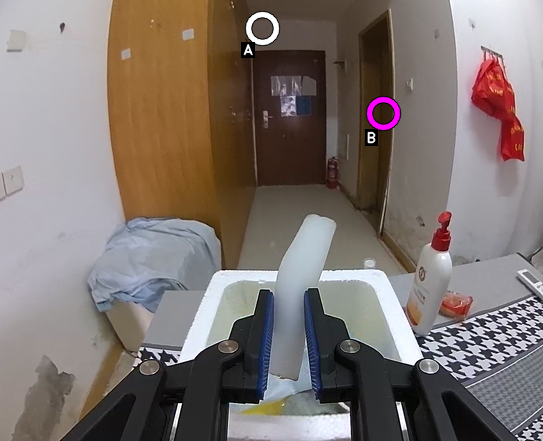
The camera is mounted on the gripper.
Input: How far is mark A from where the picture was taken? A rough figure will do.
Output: 298 centimetres.
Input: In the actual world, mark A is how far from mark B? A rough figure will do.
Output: 227 centimetres.
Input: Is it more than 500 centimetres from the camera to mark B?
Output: Nope.
